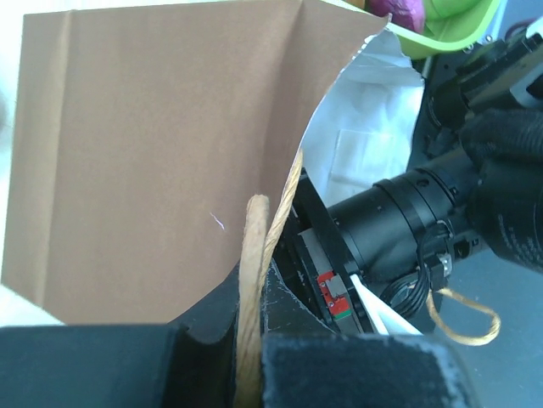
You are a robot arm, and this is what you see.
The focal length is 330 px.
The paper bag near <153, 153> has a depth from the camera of 8 in.
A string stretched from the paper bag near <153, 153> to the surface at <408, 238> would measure 6 in.
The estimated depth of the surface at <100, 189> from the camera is 9 in.
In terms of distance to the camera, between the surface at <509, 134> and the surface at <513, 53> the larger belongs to the surface at <513, 53>.
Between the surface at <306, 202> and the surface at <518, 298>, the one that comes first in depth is the surface at <306, 202>.
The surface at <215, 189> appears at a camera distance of 7 in.
